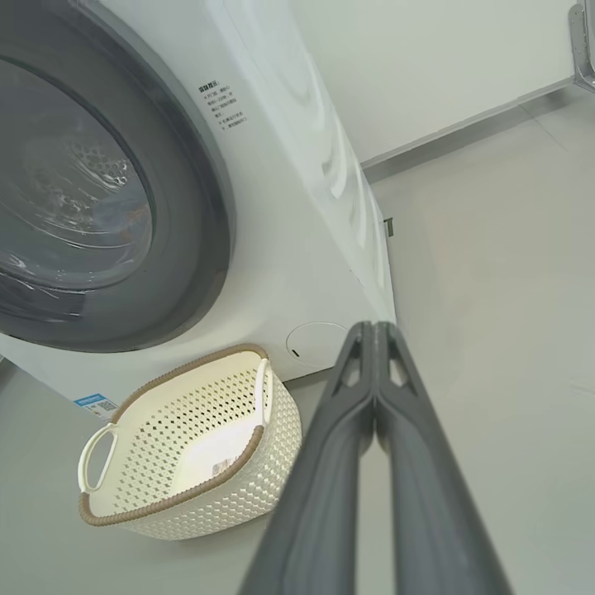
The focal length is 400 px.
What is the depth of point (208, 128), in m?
0.427
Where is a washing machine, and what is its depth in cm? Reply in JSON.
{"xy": [96, 164], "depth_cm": 46.1}
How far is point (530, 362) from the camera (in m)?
0.595
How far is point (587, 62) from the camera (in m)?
0.991
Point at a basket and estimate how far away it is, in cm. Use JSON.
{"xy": [202, 428], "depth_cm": 72.7}
